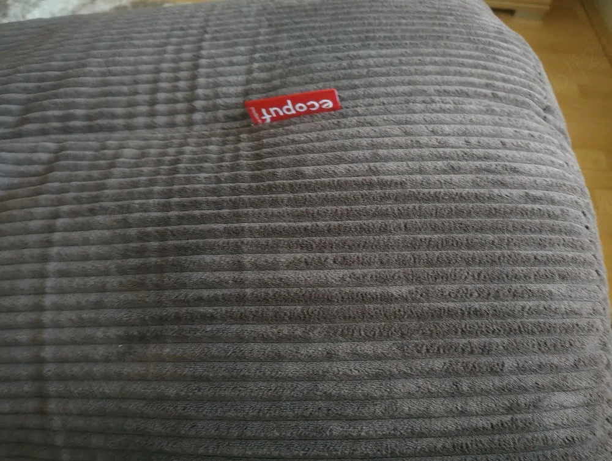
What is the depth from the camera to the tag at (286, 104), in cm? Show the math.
Opposite edges: (247, 112), (338, 98)
Physical size across the line of sight ≈ 6.8 cm
Apparent size = √((338 − 247)² + (112 − 98)²) = 92 px
Focal length ≈ 430 px
Distance = focal length × physical size ÷ apparent size = 430 × 6.8 ÷ 92 = 31.8 cm
